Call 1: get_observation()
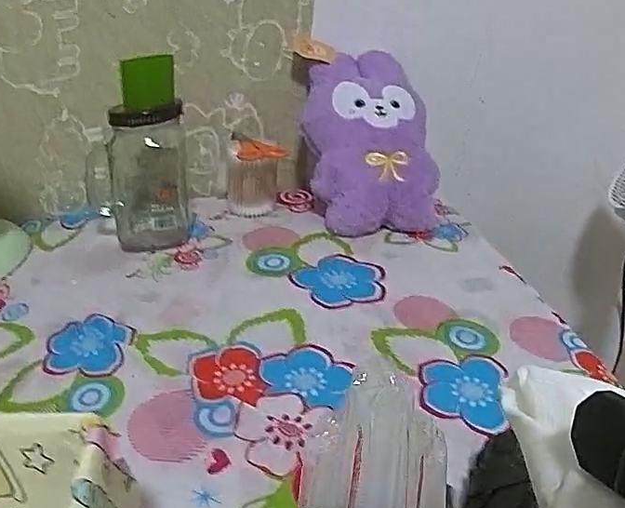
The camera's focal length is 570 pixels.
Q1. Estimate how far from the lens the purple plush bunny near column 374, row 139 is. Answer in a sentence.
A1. The purple plush bunny near column 374, row 139 has a depth from the camera of 58.8 centimeters.

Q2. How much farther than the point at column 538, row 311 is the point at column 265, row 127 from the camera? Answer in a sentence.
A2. The point at column 265, row 127 is farther from the camera than the point at column 538, row 311 by 20.9 centimeters.

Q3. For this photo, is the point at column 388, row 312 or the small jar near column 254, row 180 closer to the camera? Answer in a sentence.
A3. Between the small jar near column 254, row 180 and the point at column 388, row 312, the nearer to the camera turns out to be the point at column 388, row 312.

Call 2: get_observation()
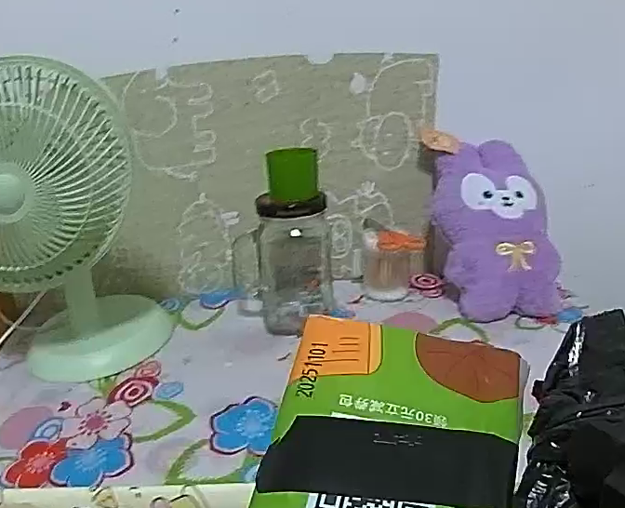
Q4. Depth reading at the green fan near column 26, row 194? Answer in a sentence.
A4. The distance between the lens and the green fan near column 26, row 194 is 43.8 centimeters.

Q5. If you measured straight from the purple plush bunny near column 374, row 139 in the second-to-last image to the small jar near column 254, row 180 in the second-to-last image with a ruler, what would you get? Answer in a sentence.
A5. A straight line from the purple plush bunny near column 374, row 139 in the second-to-last image to the small jar near column 254, row 180 in the second-to-last image would be 13.6 centimeters long.

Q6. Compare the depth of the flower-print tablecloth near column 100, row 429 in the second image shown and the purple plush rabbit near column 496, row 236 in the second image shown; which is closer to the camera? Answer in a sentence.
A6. Of the two, the flower-print tablecloth near column 100, row 429 in the second image shown and the purple plush rabbit near column 496, row 236 in the second image shown, the one nearest the camera is the flower-print tablecloth.

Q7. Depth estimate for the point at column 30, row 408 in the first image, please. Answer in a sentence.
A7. The camera sees the point at column 30, row 408 in the first image at a depth of 35.3 centimeters.

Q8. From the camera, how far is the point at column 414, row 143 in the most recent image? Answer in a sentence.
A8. In camera coordinates, the point at column 414, row 143 in the most recent image has a depth of 69.7 centimeters.

